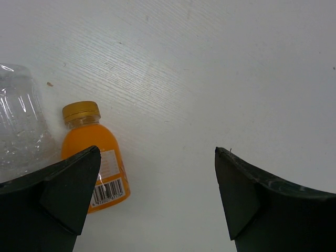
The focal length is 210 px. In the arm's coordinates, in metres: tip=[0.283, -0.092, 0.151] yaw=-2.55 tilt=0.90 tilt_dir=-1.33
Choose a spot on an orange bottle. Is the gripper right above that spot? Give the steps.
Orange bottle: at (96, 137)
Spot straight below the gripper: (119, 135)
Error right in the image ≈ -0.034 m
Error up in the image ≈ 0.002 m
Image right, in the arm's axes = (cos(yaw), sin(yaw)) = (cos(-2.55), sin(-2.55)) = (-0.830, -0.558)
Image up, in the arm's axes = (-sin(yaw), cos(yaw)) = (0.558, -0.830)
Move = error right × image right + error up × image up = -0.034 × (-0.830, -0.558) + 0.002 × (0.558, -0.830) = (0.029, 0.017) m
New position = tip + move = (0.283, -0.092) + (0.029, 0.017) = (0.312, -0.075) m
Length of the move = √(0.029² + 0.017²) = 0.034 m
Lined up (within 0.02 m)? 0.034 ≥ 0.02, so no
